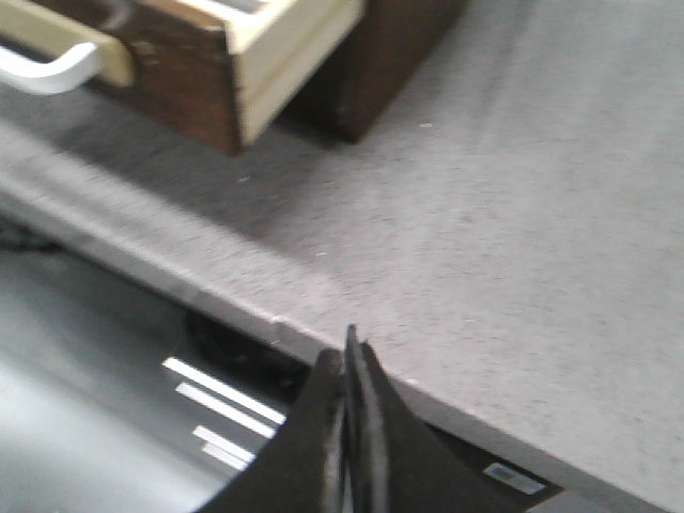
Operator: From the camera's point of view, is the surface at (x=39, y=482) or the surface at (x=485, y=170) farther away?
Robot: the surface at (x=39, y=482)
Operator: How far back from the lens is the surface at (x=286, y=199)?
Robot: around 16.1 inches
Operator: Let me know the depth of the surface at (x=490, y=398).
Robot: around 13.0 inches
Operator: Checking: how far is the surface at (x=200, y=195) from my camera right now?
Robot: around 16.0 inches
Operator: What depth does the camera see the surface at (x=642, y=350) at?
Robot: around 14.1 inches
